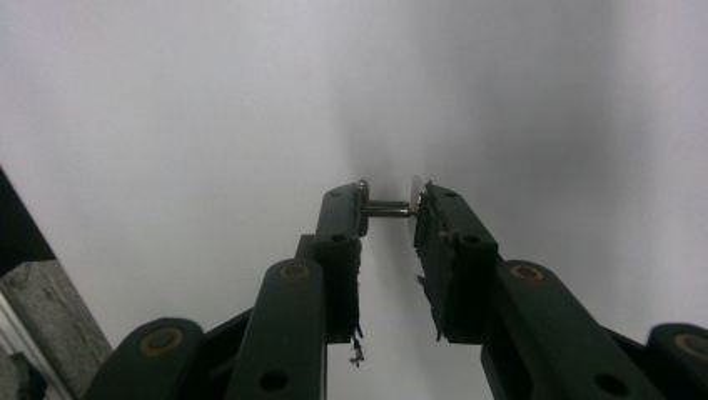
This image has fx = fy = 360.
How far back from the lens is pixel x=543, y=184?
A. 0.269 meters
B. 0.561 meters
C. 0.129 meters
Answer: C
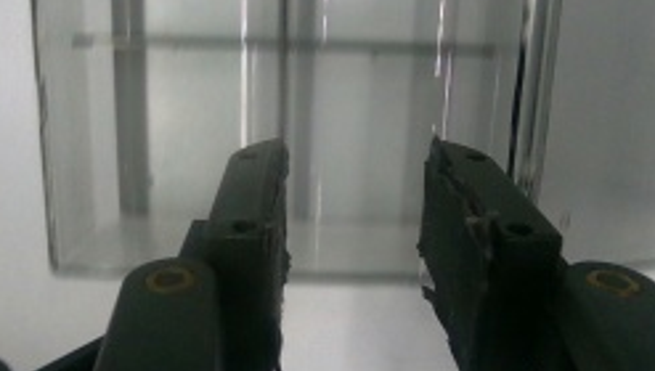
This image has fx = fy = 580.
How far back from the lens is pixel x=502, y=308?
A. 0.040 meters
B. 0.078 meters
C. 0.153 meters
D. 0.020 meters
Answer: B
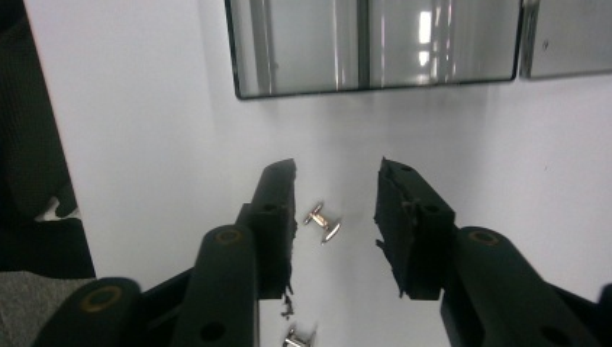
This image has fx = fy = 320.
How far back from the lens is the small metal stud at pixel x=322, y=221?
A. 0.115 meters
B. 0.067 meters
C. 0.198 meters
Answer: C
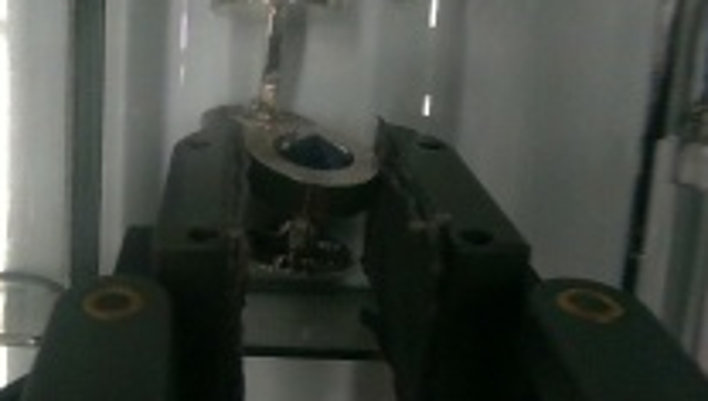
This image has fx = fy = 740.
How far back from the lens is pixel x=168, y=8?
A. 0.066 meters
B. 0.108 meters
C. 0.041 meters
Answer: B
